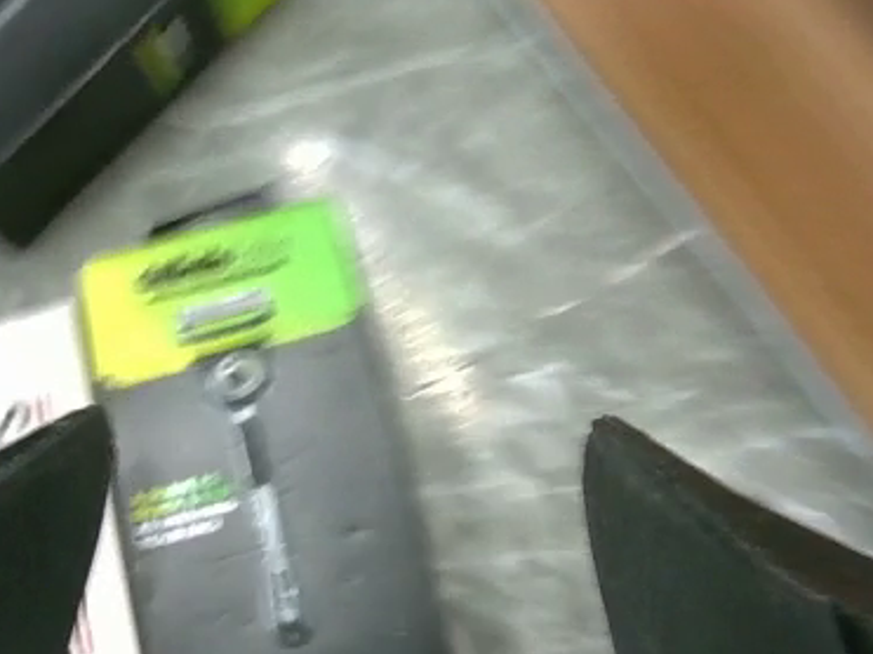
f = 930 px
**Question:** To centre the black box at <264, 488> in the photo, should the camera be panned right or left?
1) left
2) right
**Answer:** 1

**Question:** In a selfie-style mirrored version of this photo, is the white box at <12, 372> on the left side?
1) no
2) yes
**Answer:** 1

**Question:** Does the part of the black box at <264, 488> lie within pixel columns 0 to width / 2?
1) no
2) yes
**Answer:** 2

